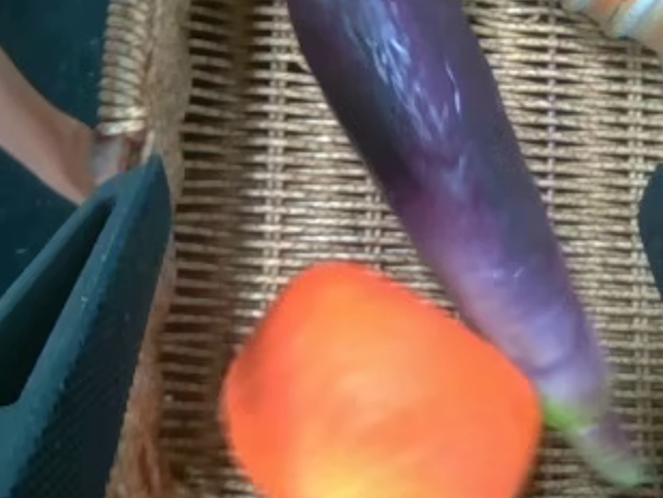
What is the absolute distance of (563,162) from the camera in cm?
22.5

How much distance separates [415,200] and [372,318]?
35 mm

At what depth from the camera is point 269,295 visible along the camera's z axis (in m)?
0.213

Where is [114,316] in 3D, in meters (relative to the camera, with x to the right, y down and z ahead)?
(-0.031, 0.010, 0.102)

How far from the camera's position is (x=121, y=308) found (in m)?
0.106

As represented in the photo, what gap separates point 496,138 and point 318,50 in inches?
1.95

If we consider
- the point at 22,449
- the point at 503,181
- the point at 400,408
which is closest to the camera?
the point at 22,449

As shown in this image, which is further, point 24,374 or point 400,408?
point 400,408

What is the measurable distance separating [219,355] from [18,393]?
0.121 metres

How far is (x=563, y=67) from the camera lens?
8.93 inches

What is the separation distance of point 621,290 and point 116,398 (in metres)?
0.172

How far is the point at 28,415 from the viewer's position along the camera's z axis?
8.0cm

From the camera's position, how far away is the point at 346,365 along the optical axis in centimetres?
14.8

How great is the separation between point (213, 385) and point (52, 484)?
129 mm

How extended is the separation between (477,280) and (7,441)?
0.394 ft

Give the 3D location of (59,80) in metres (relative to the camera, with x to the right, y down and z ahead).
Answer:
(-0.085, -0.053, 0.219)

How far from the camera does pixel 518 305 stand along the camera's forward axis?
172 mm

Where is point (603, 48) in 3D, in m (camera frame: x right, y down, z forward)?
(0.091, -0.067, 0.228)

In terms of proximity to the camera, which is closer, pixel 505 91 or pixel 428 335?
pixel 428 335

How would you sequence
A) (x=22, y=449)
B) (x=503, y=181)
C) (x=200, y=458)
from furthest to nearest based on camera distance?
(x=200, y=458) > (x=503, y=181) > (x=22, y=449)

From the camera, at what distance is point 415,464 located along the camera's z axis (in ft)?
0.481

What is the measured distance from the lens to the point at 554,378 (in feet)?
0.575

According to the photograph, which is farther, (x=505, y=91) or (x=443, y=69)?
(x=505, y=91)
